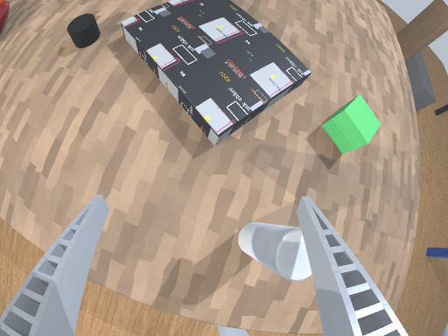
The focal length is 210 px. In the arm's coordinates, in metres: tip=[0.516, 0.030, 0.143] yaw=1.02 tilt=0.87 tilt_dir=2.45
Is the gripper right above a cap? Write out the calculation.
Cap: at (84, 30)
Where the gripper would land, going straight down: (193, 207)
Error right in the image ≈ -0.129 m
Error up in the image ≈ 0.172 m
Image right, in the arm's axes = (cos(yaw), sin(yaw)) = (cos(1.02), sin(1.02)) = (0.523, 0.852)
Image up, in the arm's axes = (-sin(yaw), cos(yaw)) = (-0.852, 0.523)
Move = error right * image right + error up * image up = -0.129 * (0.523, 0.852) + 0.172 * (-0.852, 0.523) = (-0.214, -0.020) m
Goal = tip + move = (0.516, 0.030) + (-0.214, -0.020) = (0.302, 0.010) m
Distance to move = sqrt((-0.214)^2 + (-0.020)^2) = 0.215 m
Lined up (within 0.02 m)? 0.215 >= 0.02, so no
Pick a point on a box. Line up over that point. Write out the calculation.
Box: at (214, 61)
Where the gripper would land, going straight down: (193, 207)
Error right in the image ≈ 0.012 m
Error up in the image ≈ 0.122 m
Image right, in the arm's axes = (cos(yaw), sin(yaw)) = (cos(1.02), sin(1.02)) = (0.523, 0.852)
Image up, in the arm's axes = (-sin(yaw), cos(yaw)) = (-0.852, 0.523)
Move = error right * image right + error up * image up = 0.012 * (0.523, 0.852) + 0.122 * (-0.852, 0.523) = (-0.098, 0.074) m
Goal = tip + move = (0.516, 0.030) + (-0.098, 0.074) = (0.418, 0.104) m
Distance to move = sqrt((-0.098)^2 + 0.074^2) = 0.123 m
Lined up before moving (within 0.02 m)? 0.123 >= 0.02, so no
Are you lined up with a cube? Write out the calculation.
Cube: at (352, 125)
Where the gripper would land, going straight down: (193, 207)
Error right in the image ≈ 0.140 m
Error up in the image ≈ 0.071 m
Image right, in the arm's axes = (cos(yaw), sin(yaw)) = (cos(1.02), sin(1.02)) = (0.523, 0.852)
Image up, in the arm's axes = (-sin(yaw), cos(yaw)) = (-0.852, 0.523)
Move = error right * image right + error up * image up = 0.140 * (0.523, 0.852) + 0.071 * (-0.852, 0.523) = (0.013, 0.156) m
Goal = tip + move = (0.516, 0.030) + (0.013, 0.156) = (0.529, 0.186) m
Distance to move = sqrt(0.013^2 + 0.156^2) = 0.157 m
Lined up (within 0.02 m)? 0.157 >= 0.02, so no
